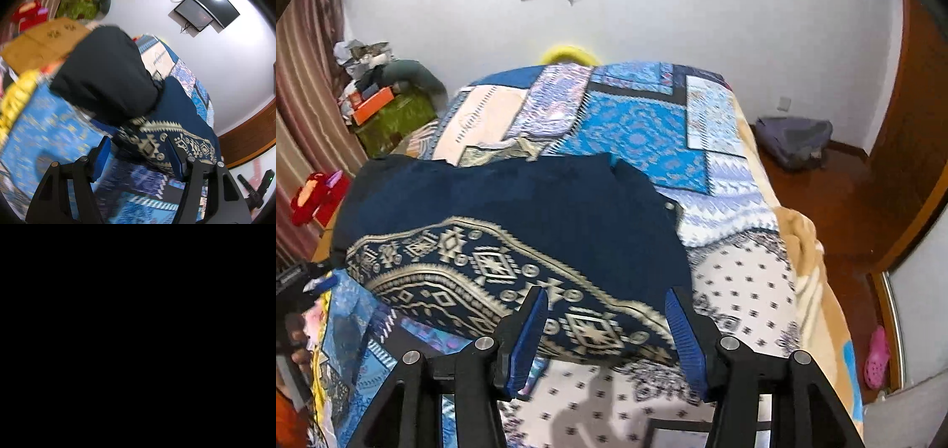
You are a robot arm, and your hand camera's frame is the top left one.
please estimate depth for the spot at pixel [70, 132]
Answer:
roughly 12.7 centimetres
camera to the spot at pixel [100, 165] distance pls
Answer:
roughly 7.6 centimetres
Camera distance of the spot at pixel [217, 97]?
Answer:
roughly 131.9 centimetres
